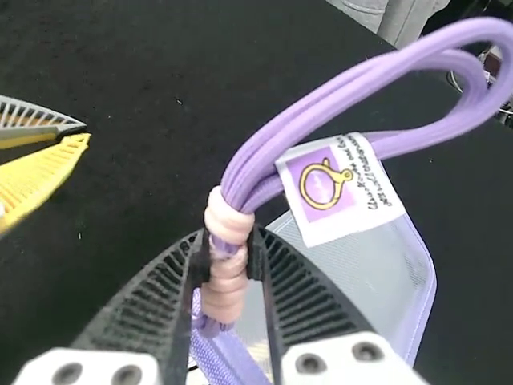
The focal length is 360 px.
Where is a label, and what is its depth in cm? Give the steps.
Pixel: (341, 194)
Opposite edges: (324, 138), (355, 232)
Apparent size = √((355 - 324)² + (232 - 138)²) = 99 px
True size ≈ 3.0 cm
Depth = focal length · true size / apparent size = 360 · 3.0 / 99 = 10.9 cm
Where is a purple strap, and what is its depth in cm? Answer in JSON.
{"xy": [250, 182], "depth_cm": 11.3}
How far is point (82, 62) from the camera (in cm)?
32.4
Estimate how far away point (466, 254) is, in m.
0.33
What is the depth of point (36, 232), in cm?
25.8
